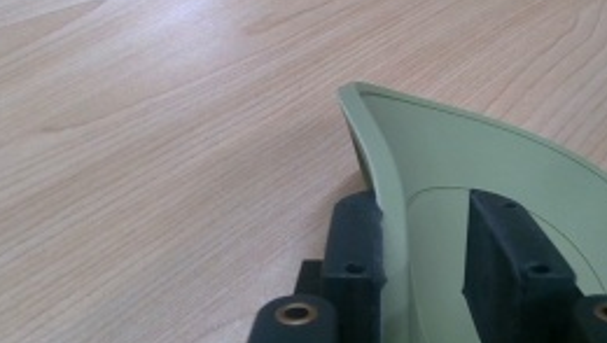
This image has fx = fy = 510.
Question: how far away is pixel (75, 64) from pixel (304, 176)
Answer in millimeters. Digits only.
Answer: 103

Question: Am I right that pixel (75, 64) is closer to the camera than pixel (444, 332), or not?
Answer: no

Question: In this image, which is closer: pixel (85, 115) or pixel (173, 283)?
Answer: pixel (173, 283)

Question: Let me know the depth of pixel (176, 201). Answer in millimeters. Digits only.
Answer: 182

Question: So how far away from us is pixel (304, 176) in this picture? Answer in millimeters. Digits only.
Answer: 191

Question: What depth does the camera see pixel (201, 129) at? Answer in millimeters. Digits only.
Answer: 201

